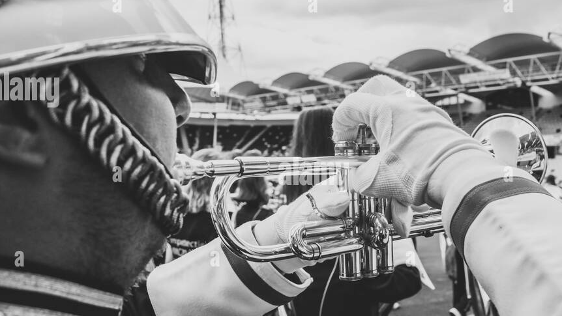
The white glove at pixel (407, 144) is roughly 9.1 centimeters across.
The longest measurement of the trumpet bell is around 11.0 centimeters.
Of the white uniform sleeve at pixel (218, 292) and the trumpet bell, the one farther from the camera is the trumpet bell.
